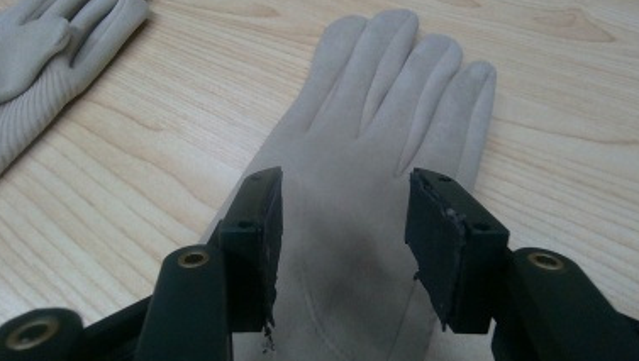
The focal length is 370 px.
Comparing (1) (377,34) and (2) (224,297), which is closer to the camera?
(2) (224,297)

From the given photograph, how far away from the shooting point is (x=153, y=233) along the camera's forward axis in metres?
0.144

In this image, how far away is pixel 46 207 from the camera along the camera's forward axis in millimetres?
151

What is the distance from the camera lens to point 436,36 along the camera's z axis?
18.2 centimetres

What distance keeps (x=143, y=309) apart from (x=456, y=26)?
0.200 meters

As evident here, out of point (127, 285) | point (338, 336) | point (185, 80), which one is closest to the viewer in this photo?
point (338, 336)

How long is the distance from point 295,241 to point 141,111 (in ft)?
0.365

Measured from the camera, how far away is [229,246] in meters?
0.070

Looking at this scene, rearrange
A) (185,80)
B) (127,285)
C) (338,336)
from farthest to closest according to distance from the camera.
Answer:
1. (185,80)
2. (127,285)
3. (338,336)

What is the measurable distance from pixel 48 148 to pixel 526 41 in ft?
0.786

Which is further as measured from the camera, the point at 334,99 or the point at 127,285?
the point at 334,99

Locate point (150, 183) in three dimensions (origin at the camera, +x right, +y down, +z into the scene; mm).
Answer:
(-72, 1, 155)

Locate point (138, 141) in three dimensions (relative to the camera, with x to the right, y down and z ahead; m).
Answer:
(-0.083, -0.018, 0.166)

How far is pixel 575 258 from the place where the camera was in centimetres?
13.5

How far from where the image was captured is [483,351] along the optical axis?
12.0 centimetres

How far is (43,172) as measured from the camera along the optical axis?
160 mm

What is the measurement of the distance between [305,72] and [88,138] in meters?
0.107

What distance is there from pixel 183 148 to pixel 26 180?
2.76 inches

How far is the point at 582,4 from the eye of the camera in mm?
205

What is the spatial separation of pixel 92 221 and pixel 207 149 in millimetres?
55

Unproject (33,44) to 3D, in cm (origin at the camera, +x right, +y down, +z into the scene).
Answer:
(-14.1, -6.7, 17.6)

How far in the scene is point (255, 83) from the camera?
0.182 m
